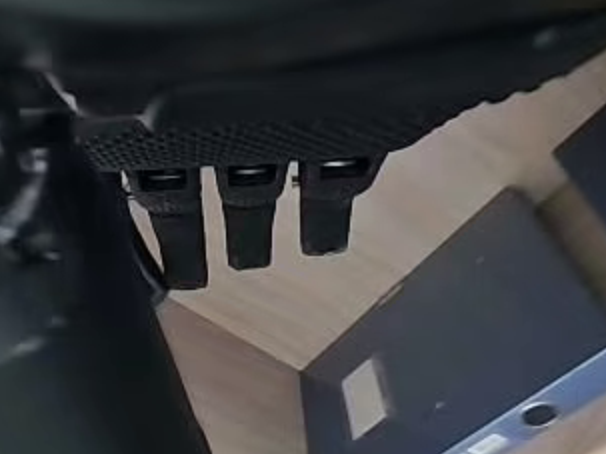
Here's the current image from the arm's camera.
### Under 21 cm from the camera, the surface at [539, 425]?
No.

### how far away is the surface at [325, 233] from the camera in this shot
Judging by eye, the surface at [325, 233] is 17.3 cm from the camera.

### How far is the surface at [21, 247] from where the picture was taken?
The distance from the camera to the surface at [21, 247] is 5.3 cm.

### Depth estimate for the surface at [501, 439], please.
Relative to the camera, the surface at [501, 439] sits at a depth of 48.1 cm.

